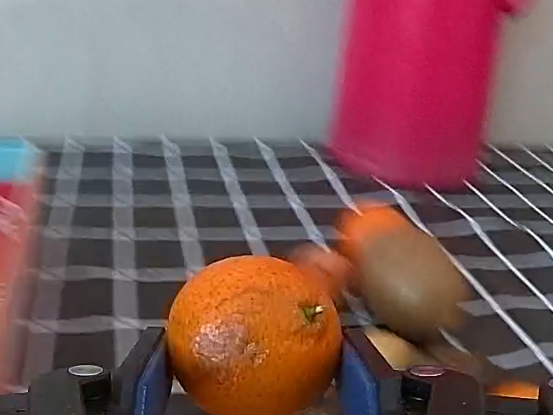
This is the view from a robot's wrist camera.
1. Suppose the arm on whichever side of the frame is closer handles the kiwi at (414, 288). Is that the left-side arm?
no
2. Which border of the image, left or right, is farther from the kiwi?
left
